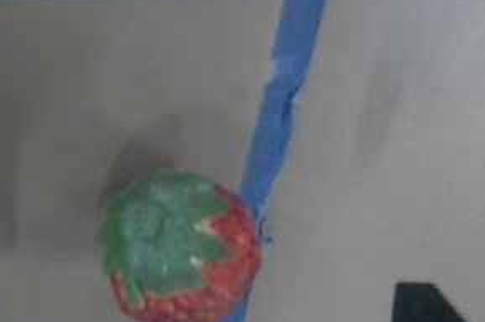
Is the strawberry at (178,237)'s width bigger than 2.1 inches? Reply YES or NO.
NO

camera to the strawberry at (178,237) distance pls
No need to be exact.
About 15 centimeters from the camera.

